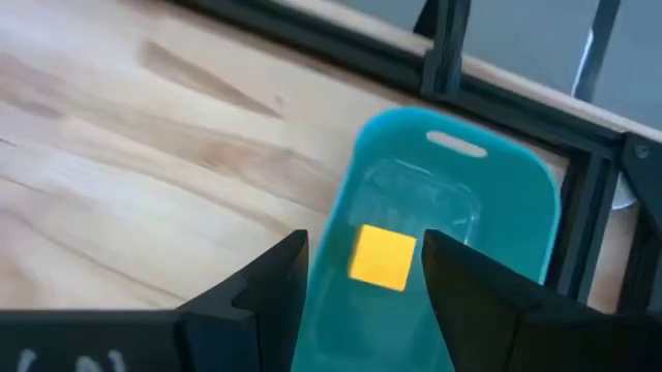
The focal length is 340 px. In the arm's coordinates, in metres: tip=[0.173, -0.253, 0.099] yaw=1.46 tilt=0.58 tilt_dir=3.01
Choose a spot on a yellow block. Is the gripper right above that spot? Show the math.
Yellow block: pixel (380, 264)
Where the gripper would land: (354, 253)
Offset right in the image ≈ 0.014 m
Offset up in the image ≈ -0.006 m
Image right, in the arm's axes = (cos(yaw), sin(yaw)) = (cos(1.46), sin(1.46)) = (0.111, 0.994)
Image up, in the arm's axes = (-sin(yaw), cos(yaw)) = (-0.994, 0.111)
Move = offset right * image right + offset up * image up = 0.014 * (0.111, 0.994) + (-0.006) * (-0.994, 0.111) = (0.008, 0.013) m
New position = tip + move = (0.173, -0.253) + (0.008, 0.013) = (0.181, -0.240) m
Distance to move = sqrt(0.008^2 + 0.013^2) = 0.015 m
Lined up (within 0.02 m)? 0.015 < 0.02, so yes
